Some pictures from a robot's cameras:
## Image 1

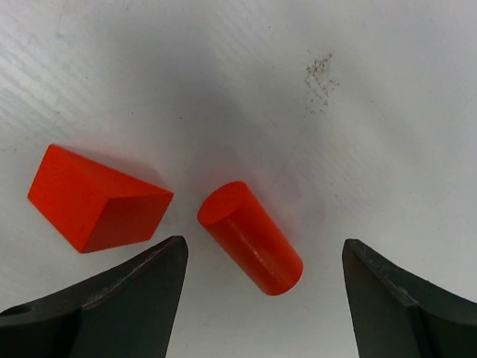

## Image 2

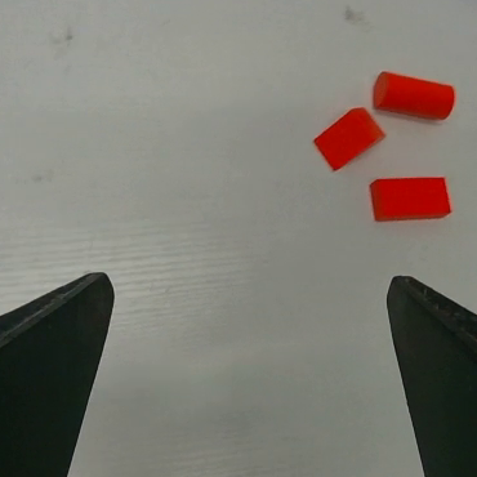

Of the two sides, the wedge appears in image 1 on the left.
